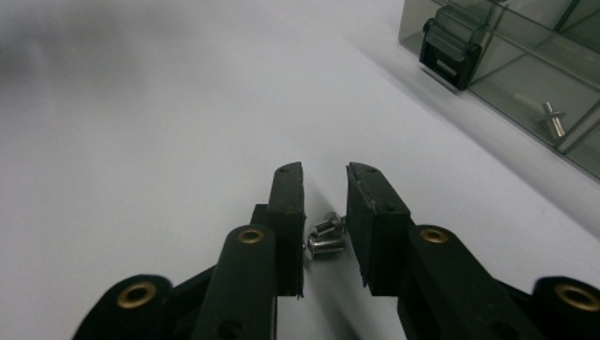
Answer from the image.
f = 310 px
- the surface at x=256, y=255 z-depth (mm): 62
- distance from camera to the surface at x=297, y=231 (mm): 73
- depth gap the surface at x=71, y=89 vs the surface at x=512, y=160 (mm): 48
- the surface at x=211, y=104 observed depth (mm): 158
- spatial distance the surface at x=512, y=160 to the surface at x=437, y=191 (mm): 36
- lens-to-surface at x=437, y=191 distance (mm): 121
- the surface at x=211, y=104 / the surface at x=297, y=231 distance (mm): 107
